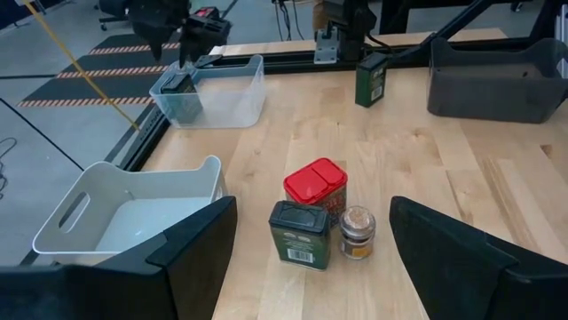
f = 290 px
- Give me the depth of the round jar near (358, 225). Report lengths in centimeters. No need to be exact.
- It's 30 centimeters away.
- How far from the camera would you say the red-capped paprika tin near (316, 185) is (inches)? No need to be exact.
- About 12 inches from the camera.
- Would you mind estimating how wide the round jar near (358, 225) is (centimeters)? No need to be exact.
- Looks like 3 centimeters.
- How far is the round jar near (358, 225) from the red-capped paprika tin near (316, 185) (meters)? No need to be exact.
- Approximately 0.06 meters.
